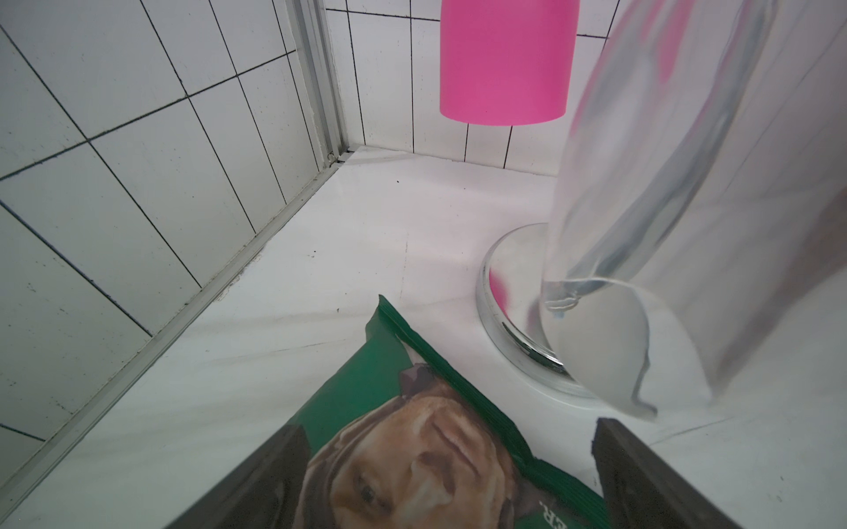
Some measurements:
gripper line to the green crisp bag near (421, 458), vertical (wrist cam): down: 0.029m
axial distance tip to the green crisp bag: 0.011m
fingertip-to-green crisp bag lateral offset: left: 0.006m
